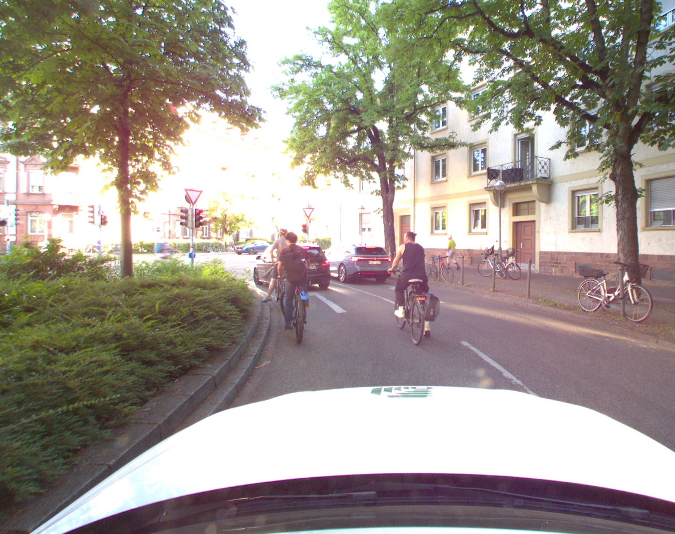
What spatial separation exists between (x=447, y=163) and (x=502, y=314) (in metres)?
14.8

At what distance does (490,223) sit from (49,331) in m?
17.8

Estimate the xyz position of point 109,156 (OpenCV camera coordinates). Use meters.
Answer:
(-6.01, -2.98, 11.20)

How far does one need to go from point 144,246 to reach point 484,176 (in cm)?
3630

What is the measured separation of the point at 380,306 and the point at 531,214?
34.6 ft

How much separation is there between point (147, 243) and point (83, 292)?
40.3 m

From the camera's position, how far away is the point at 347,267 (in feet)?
47.3

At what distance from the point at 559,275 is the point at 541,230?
2372mm

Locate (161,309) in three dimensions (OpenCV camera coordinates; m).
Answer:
(-2.08, 0.49, 5.08)

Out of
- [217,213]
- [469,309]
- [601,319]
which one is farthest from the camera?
[217,213]

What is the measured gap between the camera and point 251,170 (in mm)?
60461

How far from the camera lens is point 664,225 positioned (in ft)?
33.8

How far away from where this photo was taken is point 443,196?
69.0 feet

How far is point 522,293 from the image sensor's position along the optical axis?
10.1 m

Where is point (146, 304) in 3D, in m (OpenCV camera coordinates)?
(-2.32, 0.44, 5.23)

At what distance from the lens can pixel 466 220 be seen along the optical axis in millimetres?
19514

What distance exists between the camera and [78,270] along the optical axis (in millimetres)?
9457

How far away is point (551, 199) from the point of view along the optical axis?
47.9ft

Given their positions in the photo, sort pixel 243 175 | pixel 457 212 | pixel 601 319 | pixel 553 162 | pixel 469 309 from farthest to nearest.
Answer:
pixel 243 175
pixel 457 212
pixel 553 162
pixel 469 309
pixel 601 319

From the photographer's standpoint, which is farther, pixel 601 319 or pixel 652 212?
pixel 652 212

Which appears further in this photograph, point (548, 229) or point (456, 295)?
point (548, 229)

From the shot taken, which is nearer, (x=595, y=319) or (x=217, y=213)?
(x=595, y=319)

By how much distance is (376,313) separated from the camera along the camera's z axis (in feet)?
27.4
